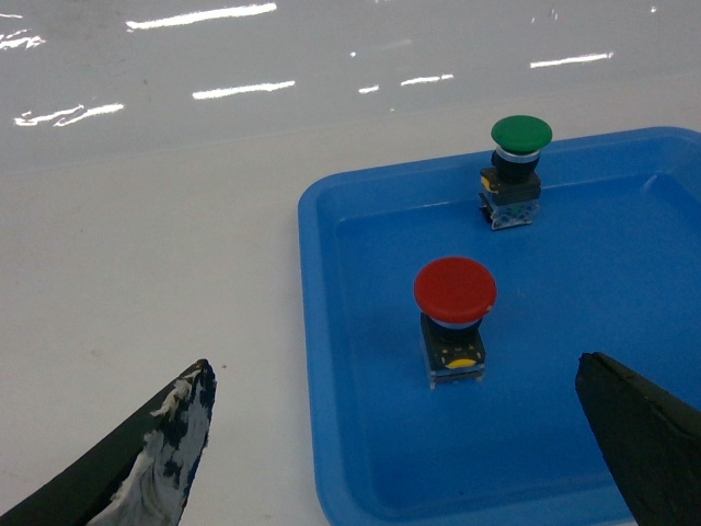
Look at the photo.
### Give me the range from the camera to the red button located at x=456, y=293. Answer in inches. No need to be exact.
Depth: 8 in.

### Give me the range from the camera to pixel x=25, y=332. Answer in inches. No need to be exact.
12 in or so.

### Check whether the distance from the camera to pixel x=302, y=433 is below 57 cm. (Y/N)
Y.

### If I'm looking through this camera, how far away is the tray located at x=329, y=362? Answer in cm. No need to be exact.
Roughly 24 cm from the viewpoint.

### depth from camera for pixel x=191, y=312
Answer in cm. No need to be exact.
Pixel x=191, y=312 sits about 31 cm away.

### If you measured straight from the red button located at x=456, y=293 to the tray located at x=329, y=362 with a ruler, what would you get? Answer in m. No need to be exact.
Around 0.08 m.

